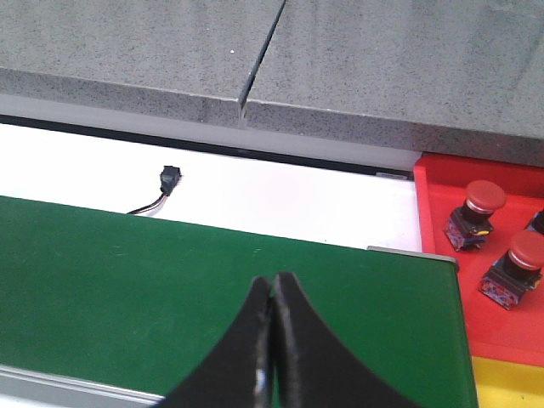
### State the position of the red button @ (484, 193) relative to the fingertips of the gripper as x, y, z values in millimetres, with the camera axes being x right, y down, z forward.
(206, -33, 293)

